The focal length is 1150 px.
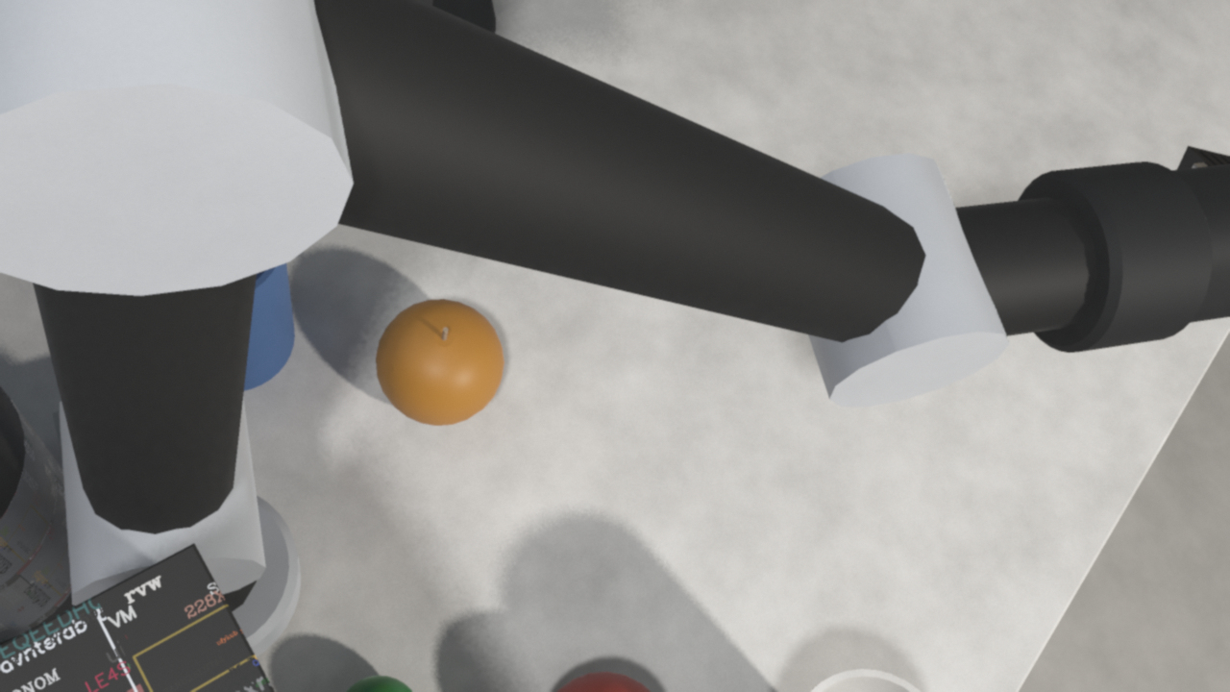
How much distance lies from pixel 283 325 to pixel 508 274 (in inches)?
5.45

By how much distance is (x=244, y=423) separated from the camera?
1.422 feet

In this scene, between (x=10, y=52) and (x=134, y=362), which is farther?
(x=134, y=362)

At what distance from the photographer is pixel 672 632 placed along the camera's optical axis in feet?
1.956

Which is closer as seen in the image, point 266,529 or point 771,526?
point 266,529

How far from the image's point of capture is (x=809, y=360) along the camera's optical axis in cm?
67.9

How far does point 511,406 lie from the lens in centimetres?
63.0

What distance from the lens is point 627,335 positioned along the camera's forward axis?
66.1 cm

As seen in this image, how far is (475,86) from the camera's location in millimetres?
231

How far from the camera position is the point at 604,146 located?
261 mm

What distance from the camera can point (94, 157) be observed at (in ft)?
0.571

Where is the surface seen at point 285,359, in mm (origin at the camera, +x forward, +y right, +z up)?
(610, -174, -7)

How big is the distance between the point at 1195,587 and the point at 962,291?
3.809 ft

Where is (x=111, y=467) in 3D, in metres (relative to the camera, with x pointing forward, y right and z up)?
(0.330, -0.144, -0.035)

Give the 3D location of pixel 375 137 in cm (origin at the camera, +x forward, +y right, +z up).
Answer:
(21.5, -4.5, 3.9)

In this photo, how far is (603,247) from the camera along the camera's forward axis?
0.901 ft

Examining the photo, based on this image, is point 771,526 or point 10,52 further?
point 771,526

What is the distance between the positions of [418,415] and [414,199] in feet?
1.187

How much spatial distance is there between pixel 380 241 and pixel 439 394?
12.7 centimetres

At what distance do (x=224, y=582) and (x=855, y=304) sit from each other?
0.248m

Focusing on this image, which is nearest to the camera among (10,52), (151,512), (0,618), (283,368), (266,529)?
(10,52)

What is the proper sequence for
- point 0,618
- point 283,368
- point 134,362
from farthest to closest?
point 283,368 → point 0,618 → point 134,362

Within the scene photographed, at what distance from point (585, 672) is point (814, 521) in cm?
15.3
